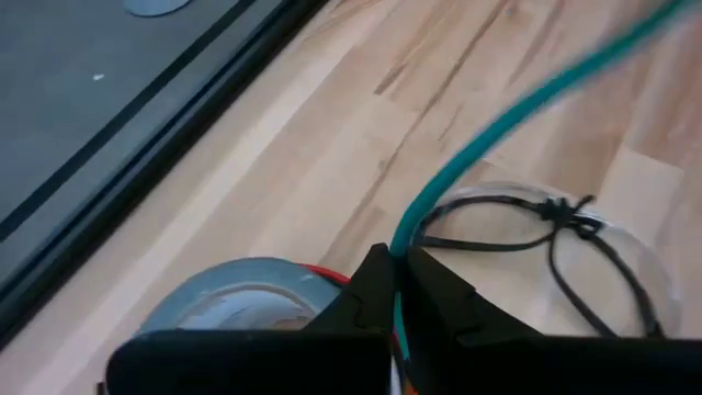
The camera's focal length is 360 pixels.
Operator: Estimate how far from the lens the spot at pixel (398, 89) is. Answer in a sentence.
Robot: It's roughly 28.5 centimetres from the lens.
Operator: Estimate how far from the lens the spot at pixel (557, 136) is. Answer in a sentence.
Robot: It's roughly 25.2 centimetres from the lens.
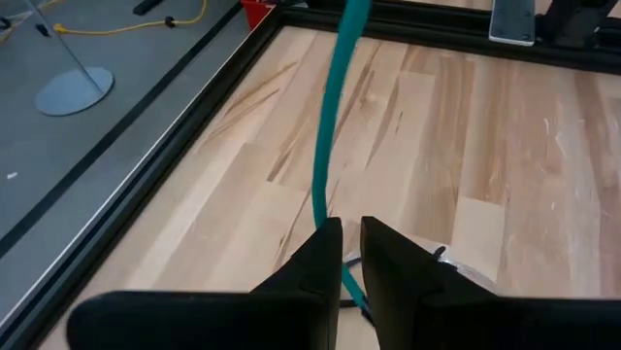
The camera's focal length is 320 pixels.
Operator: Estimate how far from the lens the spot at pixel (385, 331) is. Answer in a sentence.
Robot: It's roughly 7.5 centimetres from the lens.
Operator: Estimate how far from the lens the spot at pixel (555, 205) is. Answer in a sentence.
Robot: It's roughly 27.3 centimetres from the lens.
